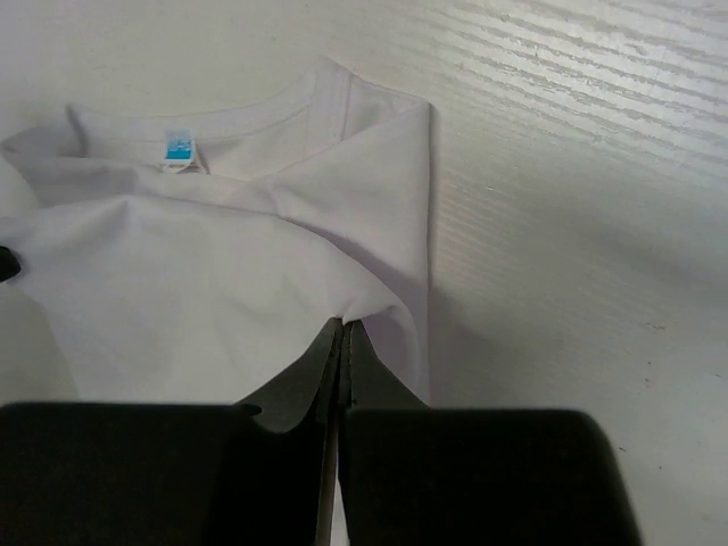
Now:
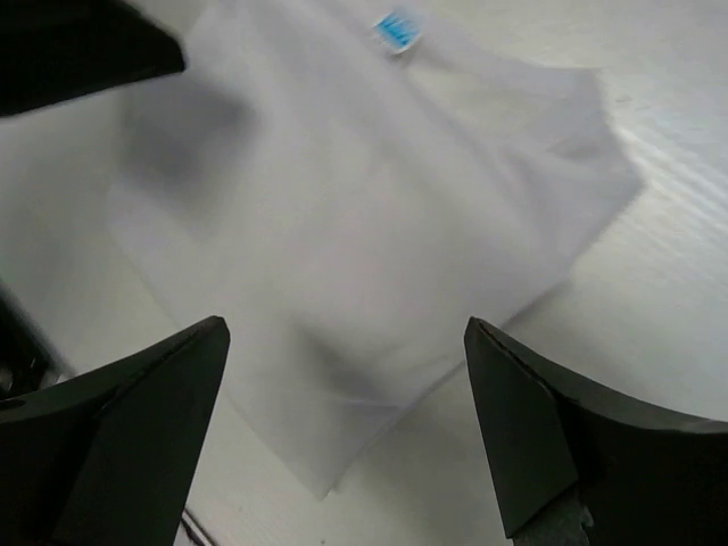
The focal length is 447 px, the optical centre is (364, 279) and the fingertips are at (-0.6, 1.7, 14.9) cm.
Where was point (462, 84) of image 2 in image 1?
[251, 146]
